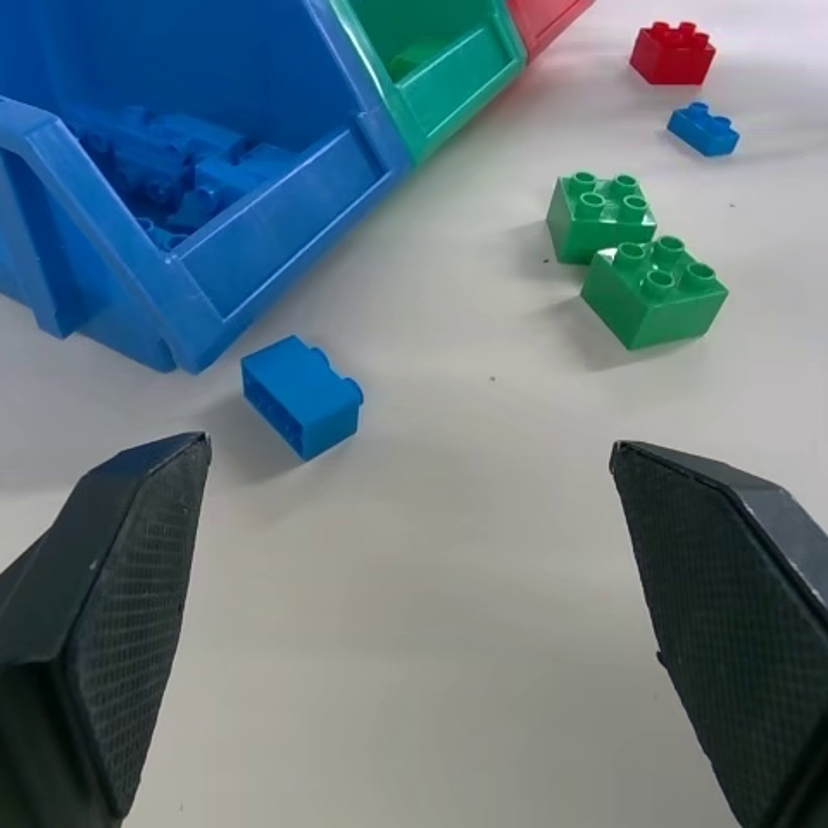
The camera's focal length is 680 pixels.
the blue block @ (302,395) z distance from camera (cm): 18
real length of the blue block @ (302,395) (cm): 4
